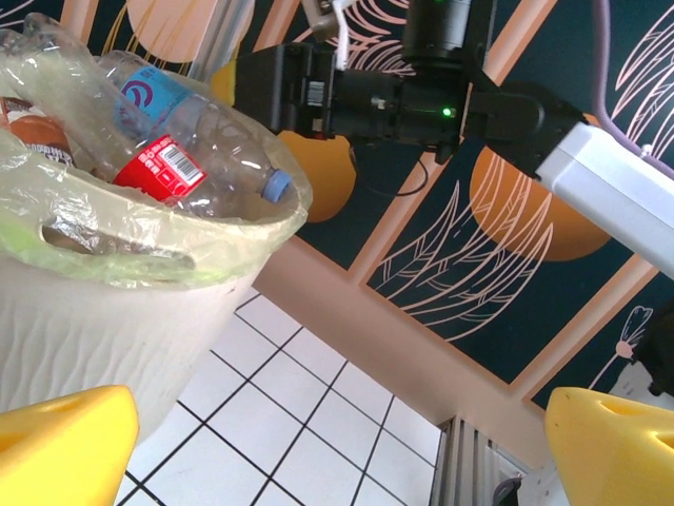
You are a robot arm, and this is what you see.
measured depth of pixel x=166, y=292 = 10.7 in.
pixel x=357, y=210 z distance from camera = 29.4 in.
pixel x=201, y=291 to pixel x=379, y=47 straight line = 21.3 in.
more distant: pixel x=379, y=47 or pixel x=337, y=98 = Pixel x=379, y=47.
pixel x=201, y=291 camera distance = 11.5 in.
